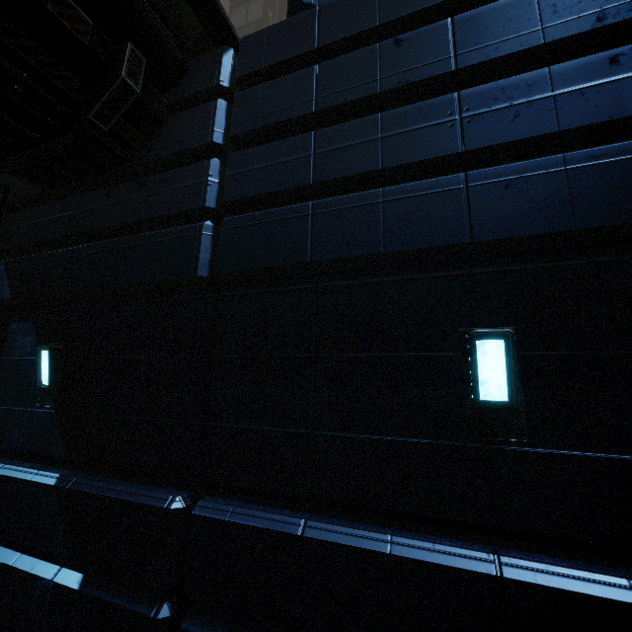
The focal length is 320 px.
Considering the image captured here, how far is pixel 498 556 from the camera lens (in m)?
2.29

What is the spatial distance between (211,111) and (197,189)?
3.91 ft

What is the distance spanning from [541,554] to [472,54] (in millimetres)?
4419

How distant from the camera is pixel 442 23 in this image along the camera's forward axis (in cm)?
333

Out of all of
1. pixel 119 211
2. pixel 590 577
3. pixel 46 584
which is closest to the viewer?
pixel 590 577

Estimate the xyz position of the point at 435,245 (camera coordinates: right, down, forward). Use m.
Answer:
(1.08, -0.64, 2.85)

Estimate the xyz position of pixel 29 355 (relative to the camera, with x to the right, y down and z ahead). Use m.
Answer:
(-4.45, 0.61, 4.91)

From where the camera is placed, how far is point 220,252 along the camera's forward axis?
12.2 ft

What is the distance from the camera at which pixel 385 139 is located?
10.7 ft

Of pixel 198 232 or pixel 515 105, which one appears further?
pixel 198 232

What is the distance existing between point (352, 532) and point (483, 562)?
975 mm

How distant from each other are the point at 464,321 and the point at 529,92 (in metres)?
2.15

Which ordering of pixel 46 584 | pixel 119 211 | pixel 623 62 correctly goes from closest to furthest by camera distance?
pixel 623 62 < pixel 46 584 < pixel 119 211

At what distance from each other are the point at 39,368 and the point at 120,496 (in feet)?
8.18

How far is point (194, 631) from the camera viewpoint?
286 centimetres

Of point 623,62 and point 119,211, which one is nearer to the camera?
point 623,62

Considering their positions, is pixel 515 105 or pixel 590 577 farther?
pixel 515 105

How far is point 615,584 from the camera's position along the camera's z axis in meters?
2.03

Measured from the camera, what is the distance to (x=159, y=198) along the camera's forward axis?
430cm

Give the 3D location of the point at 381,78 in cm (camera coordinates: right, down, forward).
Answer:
(72, -260, 345)

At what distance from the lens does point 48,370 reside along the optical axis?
4.45 m

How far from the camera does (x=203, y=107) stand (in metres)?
4.40

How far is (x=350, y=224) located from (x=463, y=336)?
1.52 m
